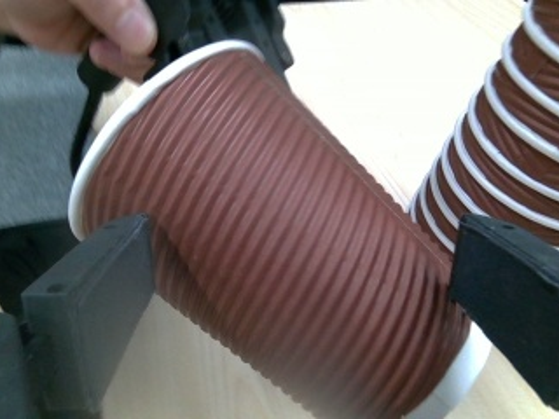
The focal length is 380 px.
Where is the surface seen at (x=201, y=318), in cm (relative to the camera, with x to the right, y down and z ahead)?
(-2.9, 4.0, 13.8)

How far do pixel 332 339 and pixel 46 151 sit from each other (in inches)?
43.44

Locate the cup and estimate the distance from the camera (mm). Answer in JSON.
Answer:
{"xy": [275, 217], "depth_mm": 120}

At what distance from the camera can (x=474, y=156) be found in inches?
6.80

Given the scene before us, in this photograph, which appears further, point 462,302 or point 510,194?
point 510,194

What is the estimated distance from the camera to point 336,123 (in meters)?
0.347

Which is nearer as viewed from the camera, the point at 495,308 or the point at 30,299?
the point at 30,299

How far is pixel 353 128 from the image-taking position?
34.5 centimetres

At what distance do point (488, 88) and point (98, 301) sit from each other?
17.1 cm

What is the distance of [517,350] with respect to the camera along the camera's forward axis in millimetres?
77

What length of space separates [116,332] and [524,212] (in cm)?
16.1

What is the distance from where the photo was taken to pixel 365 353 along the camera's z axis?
121mm

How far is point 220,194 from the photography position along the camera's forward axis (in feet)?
0.395

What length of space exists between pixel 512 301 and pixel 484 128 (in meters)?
0.111

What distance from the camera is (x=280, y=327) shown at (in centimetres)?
12.4

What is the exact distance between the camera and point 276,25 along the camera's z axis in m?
0.176

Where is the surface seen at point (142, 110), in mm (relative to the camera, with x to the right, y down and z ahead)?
(-45, -32, 122)

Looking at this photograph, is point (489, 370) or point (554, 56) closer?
point (554, 56)
